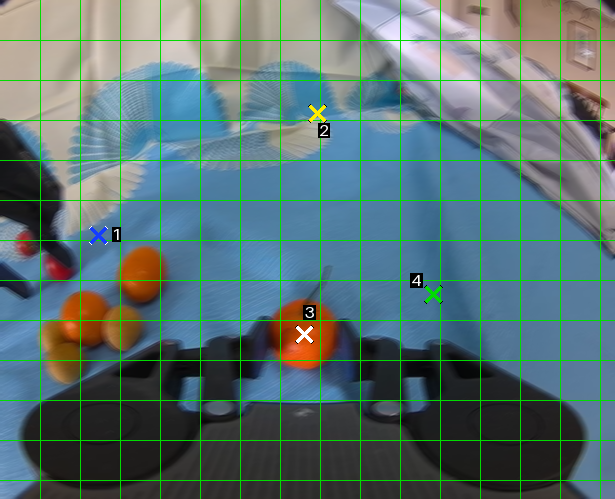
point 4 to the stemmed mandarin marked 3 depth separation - 64 mm
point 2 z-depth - 563 mm
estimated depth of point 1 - 226 mm
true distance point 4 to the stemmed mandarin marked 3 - 110 mm
